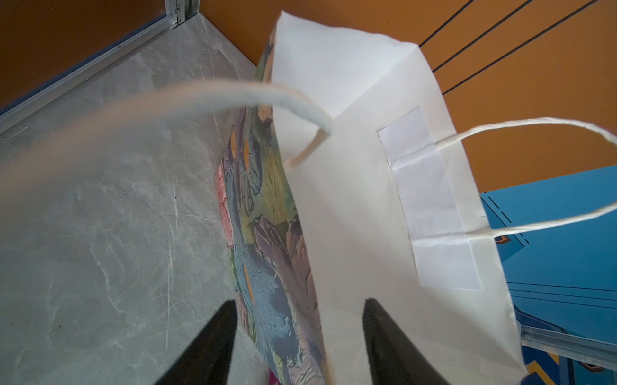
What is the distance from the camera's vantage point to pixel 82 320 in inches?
9.27

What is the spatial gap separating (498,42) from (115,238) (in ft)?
1.657

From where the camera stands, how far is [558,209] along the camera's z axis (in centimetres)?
37.2

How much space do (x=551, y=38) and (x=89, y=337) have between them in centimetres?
58.1

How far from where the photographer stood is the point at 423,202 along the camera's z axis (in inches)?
6.64

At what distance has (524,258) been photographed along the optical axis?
1.660 feet

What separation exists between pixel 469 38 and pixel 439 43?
0.031 meters

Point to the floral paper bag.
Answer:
(351, 200)

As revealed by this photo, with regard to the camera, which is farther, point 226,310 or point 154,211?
point 154,211

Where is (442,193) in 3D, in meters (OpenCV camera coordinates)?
(0.103, 0.003, 0.160)

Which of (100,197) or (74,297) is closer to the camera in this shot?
(74,297)

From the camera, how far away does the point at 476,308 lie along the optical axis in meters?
0.152

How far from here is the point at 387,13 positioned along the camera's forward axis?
0.278m

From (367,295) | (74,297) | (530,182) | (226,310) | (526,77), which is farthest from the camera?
(530,182)

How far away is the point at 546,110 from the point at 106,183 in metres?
0.566

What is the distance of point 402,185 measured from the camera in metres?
0.179

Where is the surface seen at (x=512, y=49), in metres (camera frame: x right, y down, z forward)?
(0.245, -0.152, 0.251)

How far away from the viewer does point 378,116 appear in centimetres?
17.4
